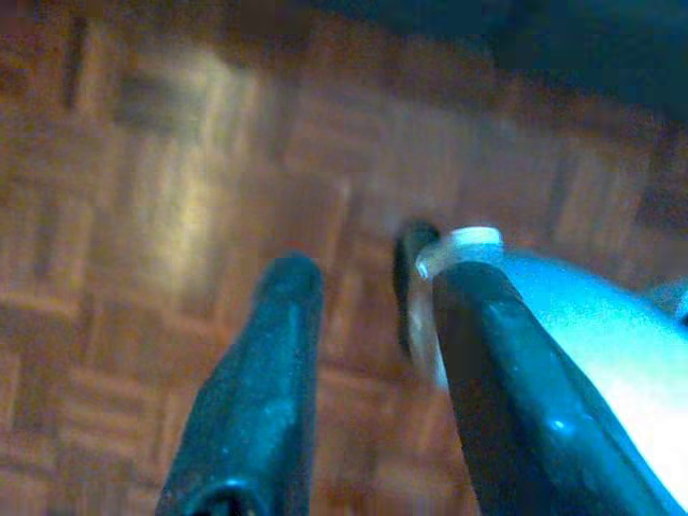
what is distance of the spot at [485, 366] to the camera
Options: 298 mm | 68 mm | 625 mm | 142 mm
68 mm

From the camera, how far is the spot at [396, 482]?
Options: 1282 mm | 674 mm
674 mm

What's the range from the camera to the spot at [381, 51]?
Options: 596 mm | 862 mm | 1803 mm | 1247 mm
596 mm

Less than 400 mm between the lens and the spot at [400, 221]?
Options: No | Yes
No

